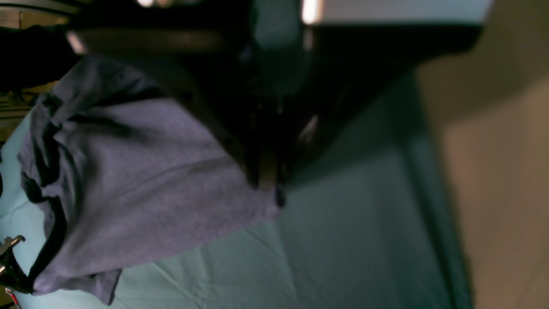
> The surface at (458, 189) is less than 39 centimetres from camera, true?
Yep.
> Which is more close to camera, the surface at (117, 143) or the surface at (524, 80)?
surface at (524, 80)
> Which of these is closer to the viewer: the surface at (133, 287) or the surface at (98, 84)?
surface at (98, 84)
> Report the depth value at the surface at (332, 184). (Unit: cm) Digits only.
24.0
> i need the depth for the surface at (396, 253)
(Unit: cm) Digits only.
22.2
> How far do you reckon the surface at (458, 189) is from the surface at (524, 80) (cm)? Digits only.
9.7
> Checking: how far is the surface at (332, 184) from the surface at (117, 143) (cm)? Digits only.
31.1
